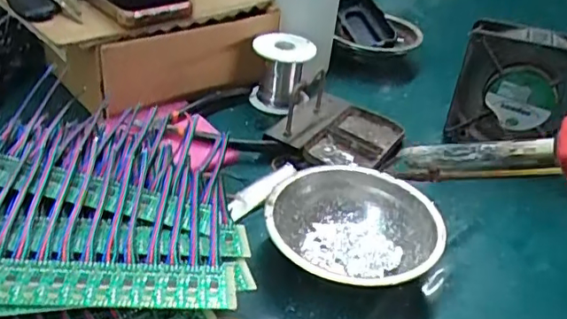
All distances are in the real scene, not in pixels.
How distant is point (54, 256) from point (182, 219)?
79 mm

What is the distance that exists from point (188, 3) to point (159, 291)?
32.5 centimetres

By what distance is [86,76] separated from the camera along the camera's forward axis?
1.704 ft

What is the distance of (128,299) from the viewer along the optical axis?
29.8cm

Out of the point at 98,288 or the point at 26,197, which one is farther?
the point at 26,197

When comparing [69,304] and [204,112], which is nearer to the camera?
[69,304]

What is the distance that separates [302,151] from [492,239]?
0.179 m

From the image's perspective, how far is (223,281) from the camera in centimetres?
32.2

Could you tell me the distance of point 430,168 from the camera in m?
0.327

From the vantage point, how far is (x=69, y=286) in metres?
0.298

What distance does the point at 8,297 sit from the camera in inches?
11.20

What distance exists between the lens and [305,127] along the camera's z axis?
0.568 metres

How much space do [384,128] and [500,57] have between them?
0.431 ft

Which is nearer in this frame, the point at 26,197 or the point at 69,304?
the point at 69,304

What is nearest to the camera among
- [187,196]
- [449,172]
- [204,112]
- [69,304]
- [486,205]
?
[69,304]

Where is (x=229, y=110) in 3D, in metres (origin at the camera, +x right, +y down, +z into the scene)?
(-0.058, -0.052, 0.588)

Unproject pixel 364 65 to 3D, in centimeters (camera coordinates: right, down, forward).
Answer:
(10.1, -11.7, 68.6)

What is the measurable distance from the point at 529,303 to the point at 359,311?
126 millimetres

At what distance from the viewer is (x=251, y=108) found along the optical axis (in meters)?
0.603

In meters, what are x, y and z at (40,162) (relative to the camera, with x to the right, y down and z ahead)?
(-0.162, 0.002, 0.369)

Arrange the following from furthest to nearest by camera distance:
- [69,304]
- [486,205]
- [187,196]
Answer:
[486,205], [187,196], [69,304]

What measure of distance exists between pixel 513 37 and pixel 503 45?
1.4 cm

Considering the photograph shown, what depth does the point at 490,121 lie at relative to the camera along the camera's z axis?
1.848 ft
